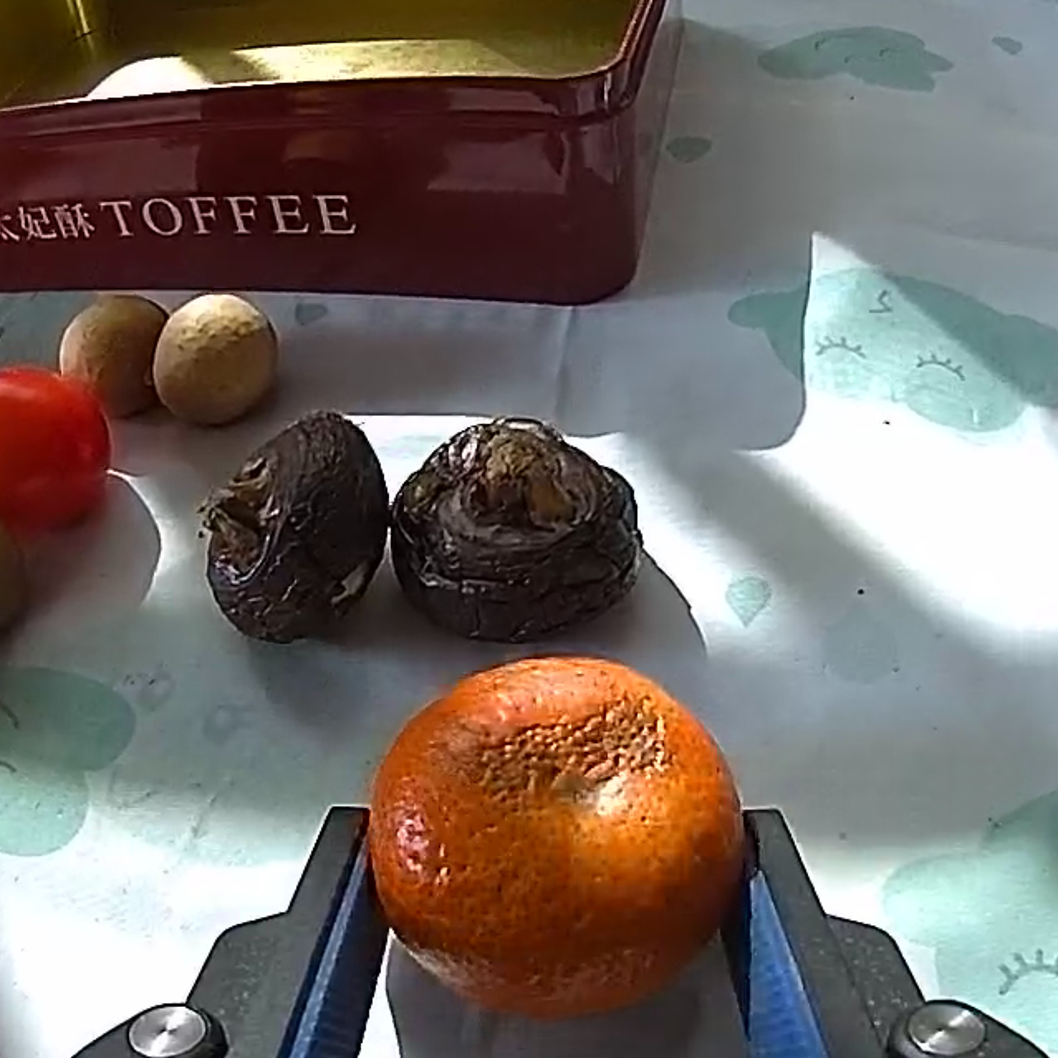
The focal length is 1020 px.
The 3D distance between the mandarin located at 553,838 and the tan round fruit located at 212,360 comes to 11.9 centimeters.
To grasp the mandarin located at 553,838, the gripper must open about 3.9 centimeters.
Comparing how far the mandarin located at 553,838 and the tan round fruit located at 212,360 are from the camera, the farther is the tan round fruit.
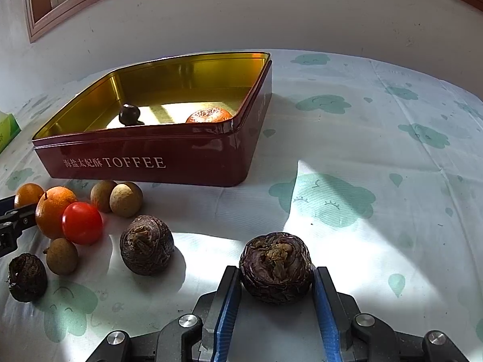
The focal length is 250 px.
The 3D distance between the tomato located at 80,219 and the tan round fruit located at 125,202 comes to 3.4 centimeters.
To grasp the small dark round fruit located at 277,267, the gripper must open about 3.3 centimeters.
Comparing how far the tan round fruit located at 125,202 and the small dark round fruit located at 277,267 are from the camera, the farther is the tan round fruit.
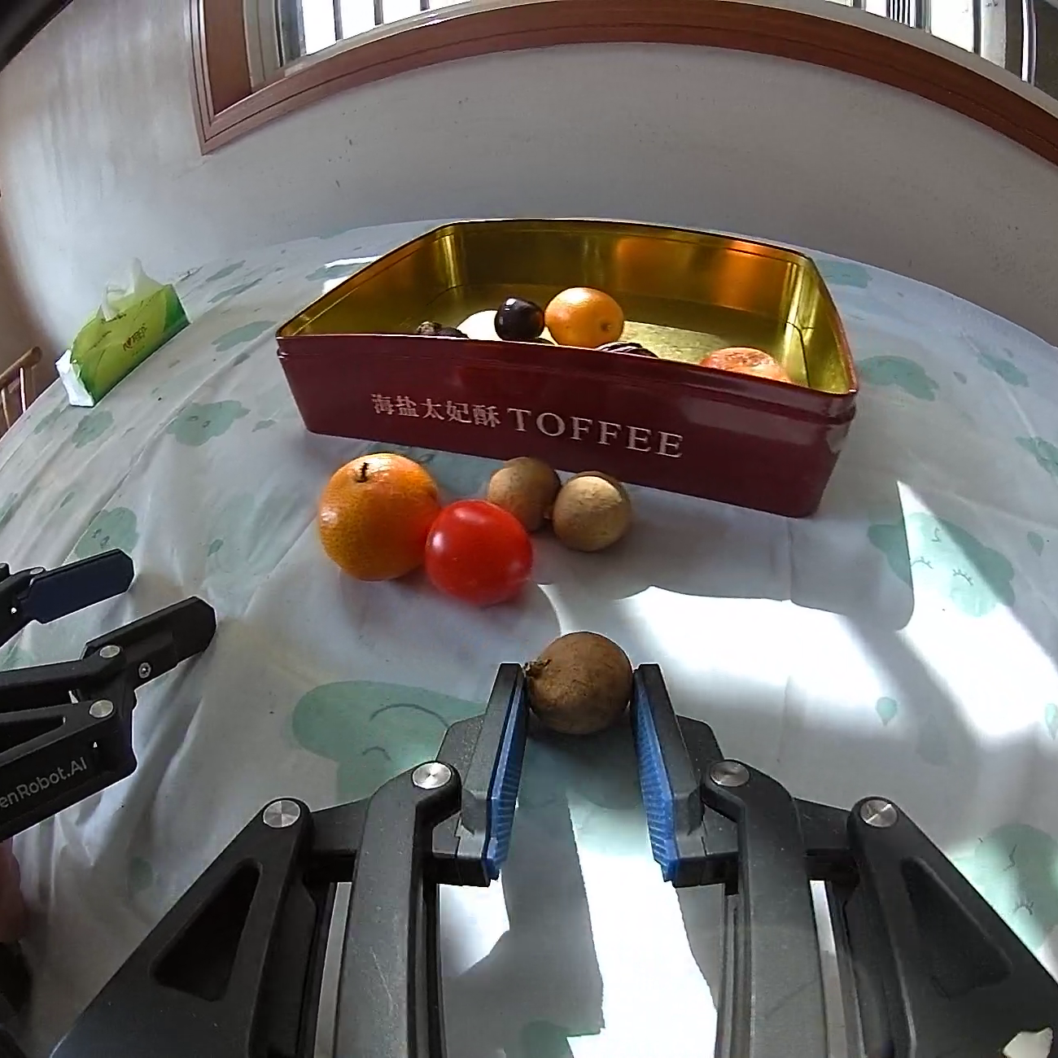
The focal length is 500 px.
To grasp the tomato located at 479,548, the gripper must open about 3.0 centimeters.
